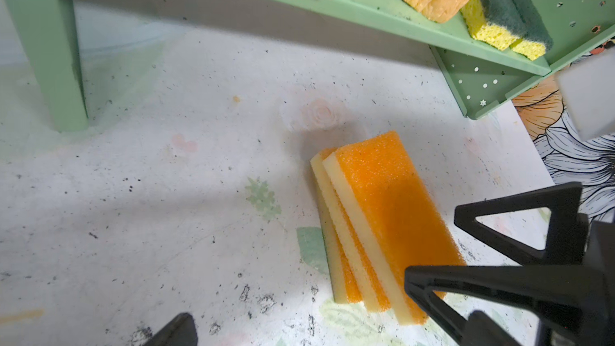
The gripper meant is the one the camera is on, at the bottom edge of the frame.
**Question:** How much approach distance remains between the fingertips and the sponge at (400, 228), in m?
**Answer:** 0.091 metres

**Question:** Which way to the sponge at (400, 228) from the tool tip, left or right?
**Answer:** Right

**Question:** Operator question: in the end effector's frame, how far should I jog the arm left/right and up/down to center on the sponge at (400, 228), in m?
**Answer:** Right: 0.049 metres, down: 0.029 metres

